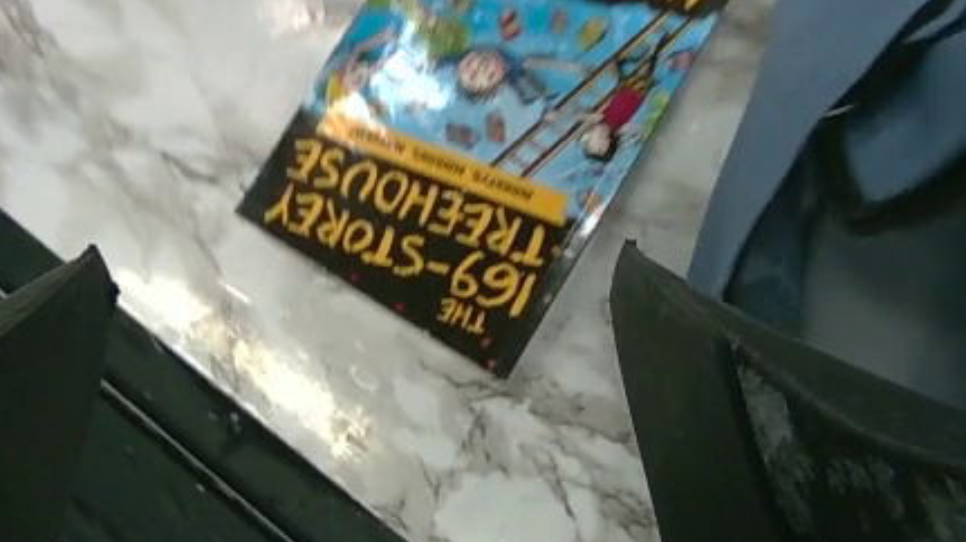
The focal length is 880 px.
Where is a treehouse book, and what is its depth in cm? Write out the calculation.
Pixel: (503, 92)
Opposite edges: (361, 7), (632, 173)
Size in pixels = sqrt((632 - 361)^2 + (173 - 7)^2) = 318 px
Real size ≈ 13.0 cm
Depth = focal length * real size / size in pixels = 880 * 13.0 / 318 = 36.0 cm
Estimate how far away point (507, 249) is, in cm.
34.6
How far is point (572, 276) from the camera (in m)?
0.36
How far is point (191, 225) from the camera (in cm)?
39.4
